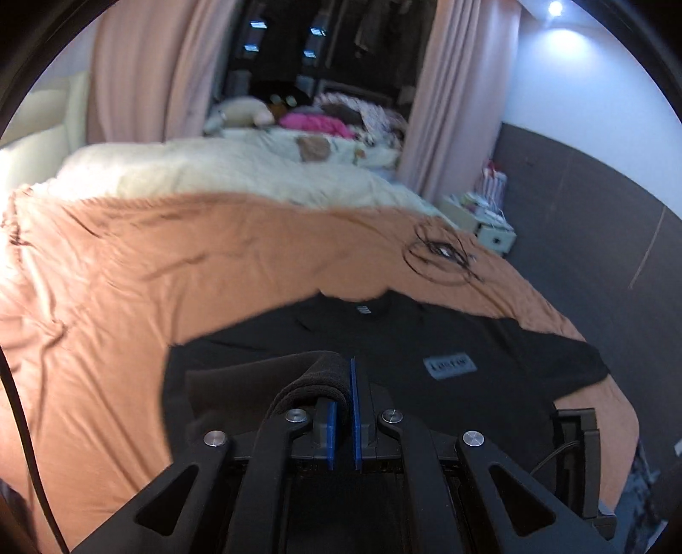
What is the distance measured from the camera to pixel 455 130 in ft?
4.006

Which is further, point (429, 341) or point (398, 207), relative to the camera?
point (398, 207)

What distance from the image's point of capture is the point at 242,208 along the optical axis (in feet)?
2.058

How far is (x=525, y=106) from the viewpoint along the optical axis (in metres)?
1.098

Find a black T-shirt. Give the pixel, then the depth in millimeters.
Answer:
(448, 341), 441 millimeters

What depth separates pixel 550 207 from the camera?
112.7 cm

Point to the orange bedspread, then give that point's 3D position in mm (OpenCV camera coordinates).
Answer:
(127,277), at (-432, -35, 395)

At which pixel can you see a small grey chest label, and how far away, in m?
(449,366), 0.393 m

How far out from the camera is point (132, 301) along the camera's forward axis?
357 mm

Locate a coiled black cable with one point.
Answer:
(439, 255)

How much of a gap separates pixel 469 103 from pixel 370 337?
5.128ft

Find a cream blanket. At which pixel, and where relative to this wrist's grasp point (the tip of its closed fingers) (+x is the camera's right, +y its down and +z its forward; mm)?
(212, 174), offset (-369, -376, 494)

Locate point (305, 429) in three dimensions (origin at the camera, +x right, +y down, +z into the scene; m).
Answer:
(-0.012, 0.043, 0.075)

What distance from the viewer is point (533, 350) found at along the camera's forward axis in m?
0.455

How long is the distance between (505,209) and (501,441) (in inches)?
64.89

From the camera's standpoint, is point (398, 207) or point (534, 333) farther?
point (398, 207)

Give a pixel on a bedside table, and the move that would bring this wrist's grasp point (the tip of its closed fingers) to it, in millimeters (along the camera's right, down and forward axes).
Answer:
(481, 217), offset (815, -487, 1206)

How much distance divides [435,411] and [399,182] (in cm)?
139.1

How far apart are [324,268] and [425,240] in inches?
14.17

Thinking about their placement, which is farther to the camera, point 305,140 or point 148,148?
point 305,140

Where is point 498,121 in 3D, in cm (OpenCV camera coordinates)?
(103.5, -115.4, 122.8)

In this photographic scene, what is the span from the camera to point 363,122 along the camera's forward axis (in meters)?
1.305

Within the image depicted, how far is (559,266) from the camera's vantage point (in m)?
1.124
